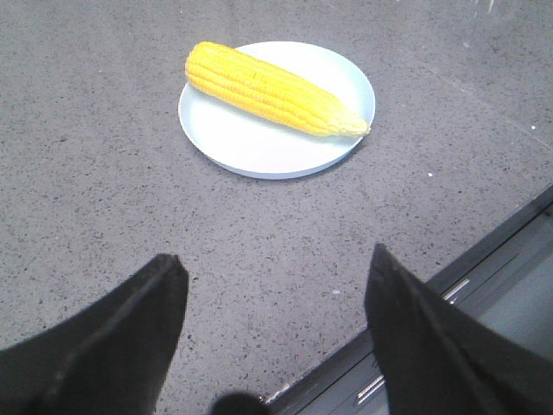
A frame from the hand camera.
Tell me how far it is between point (252, 195) and point (126, 58). Answer in metres.
Answer: 0.246
Let me know the depth of point (252, 195). Answer in metres.
Answer: 0.352
Taking point (268, 271) as the closer one, how much farther is point (301, 82), in metres?
Answer: 0.057
What's the range from the camera to point (126, 58), in metres?
Answer: 0.477
So which is further, point (233, 270) or point (156, 351)?
Answer: point (233, 270)
Give me the depth of point (181, 111). Answer in metres.
Answer: 0.391
I'm wondering how far point (156, 351) is from point (181, 111). Answer in metres.
Answer: 0.318
What's the straight distance from point (233, 270) over to point (301, 82), in metres?
Answer: 0.170
